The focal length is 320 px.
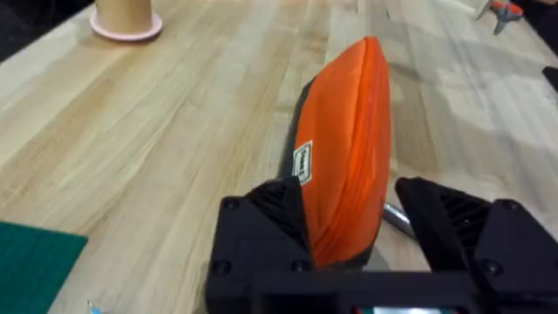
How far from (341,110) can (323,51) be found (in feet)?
0.844

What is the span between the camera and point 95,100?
0.987 ft

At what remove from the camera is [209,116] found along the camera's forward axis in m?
0.316

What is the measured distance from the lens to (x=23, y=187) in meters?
0.230

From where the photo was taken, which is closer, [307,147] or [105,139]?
[307,147]

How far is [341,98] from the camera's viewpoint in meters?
0.227

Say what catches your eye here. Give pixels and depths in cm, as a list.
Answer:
- bag [350,149]: 18.4 cm

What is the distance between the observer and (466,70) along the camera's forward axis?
49.7 centimetres

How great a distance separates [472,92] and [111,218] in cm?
47.8

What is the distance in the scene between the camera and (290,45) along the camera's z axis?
44.1cm

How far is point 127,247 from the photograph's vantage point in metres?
0.216

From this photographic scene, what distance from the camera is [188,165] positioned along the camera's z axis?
271 mm

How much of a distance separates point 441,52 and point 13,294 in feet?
1.965

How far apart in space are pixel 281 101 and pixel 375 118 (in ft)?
0.508

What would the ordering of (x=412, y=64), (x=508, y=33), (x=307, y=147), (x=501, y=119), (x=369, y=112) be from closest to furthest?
(x=369, y=112) < (x=307, y=147) < (x=501, y=119) < (x=412, y=64) < (x=508, y=33)

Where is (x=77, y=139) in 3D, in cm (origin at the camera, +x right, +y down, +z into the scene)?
(-16.7, -1.7, 26.7)

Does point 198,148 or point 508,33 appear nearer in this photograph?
point 198,148

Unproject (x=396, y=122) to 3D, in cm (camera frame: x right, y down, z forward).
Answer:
(14.0, -4.4, 37.0)
